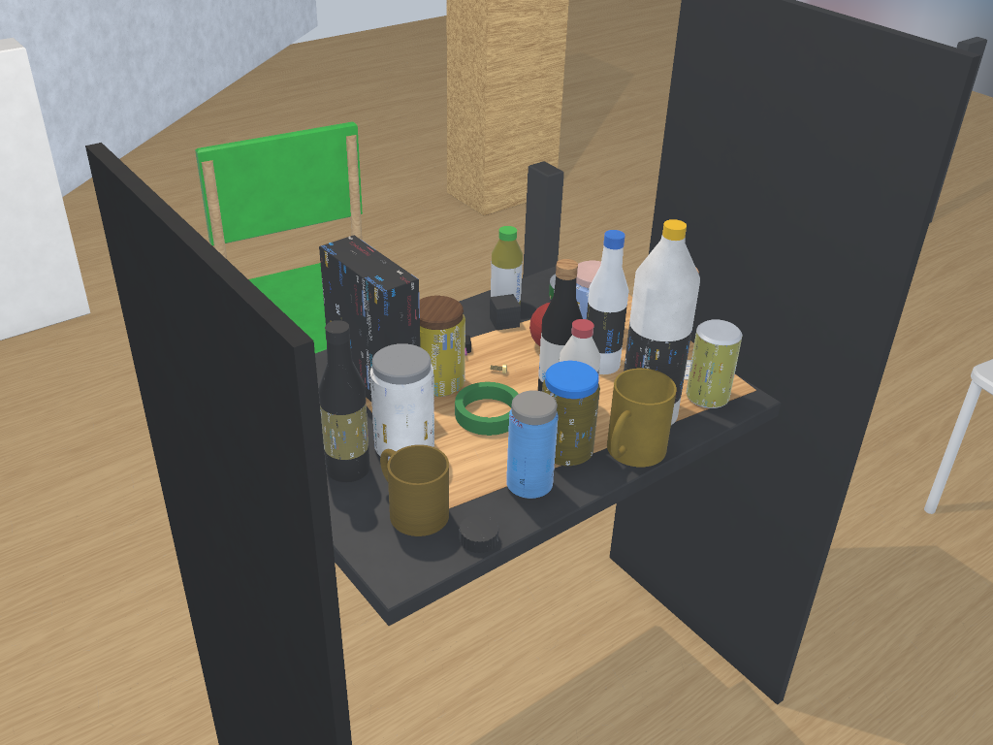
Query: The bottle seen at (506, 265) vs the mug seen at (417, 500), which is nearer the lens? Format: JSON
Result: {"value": "mug"}
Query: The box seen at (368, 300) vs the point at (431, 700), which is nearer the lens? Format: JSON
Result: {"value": "box seen at (368, 300)"}
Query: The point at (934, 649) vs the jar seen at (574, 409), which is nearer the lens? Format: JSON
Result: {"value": "jar seen at (574, 409)"}
